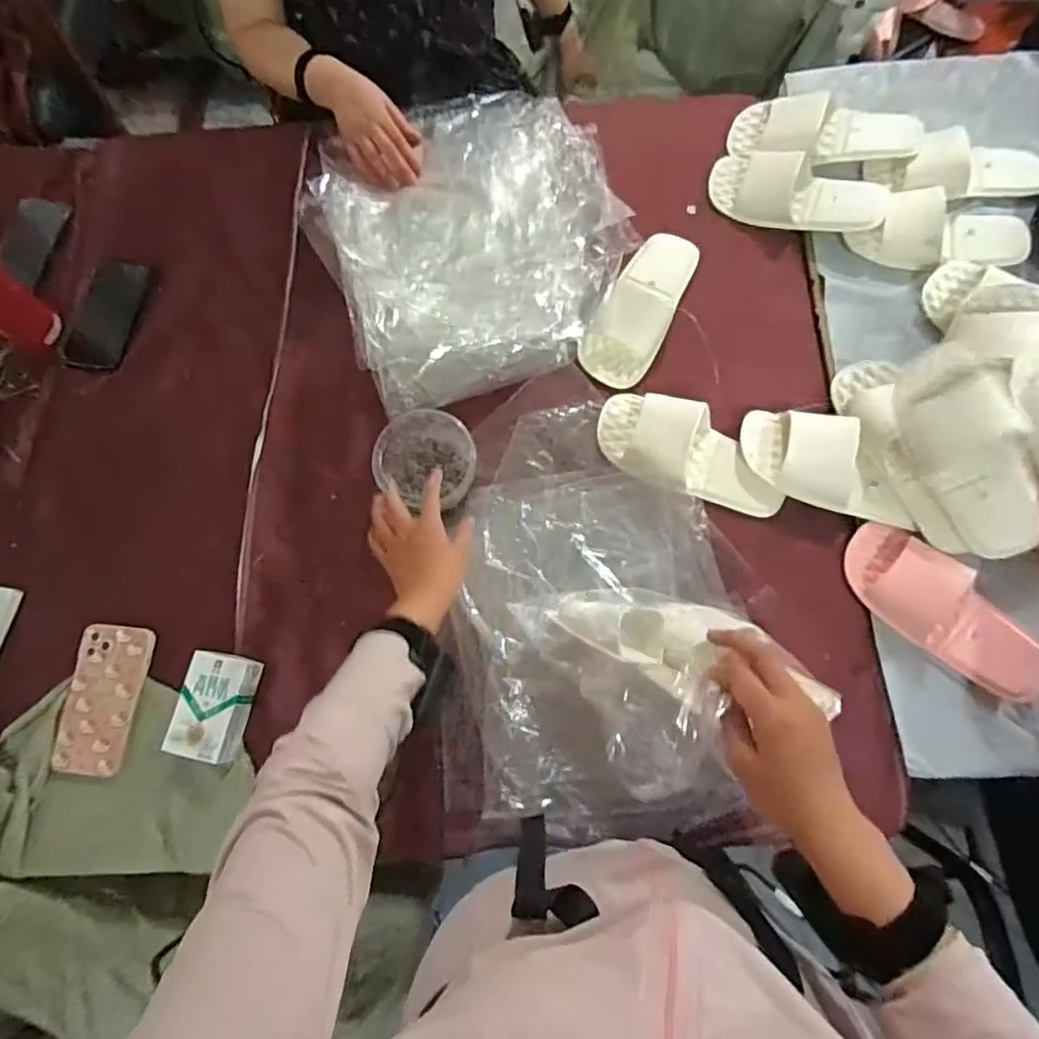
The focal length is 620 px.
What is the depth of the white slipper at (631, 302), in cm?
79.8
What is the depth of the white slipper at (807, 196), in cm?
83.1
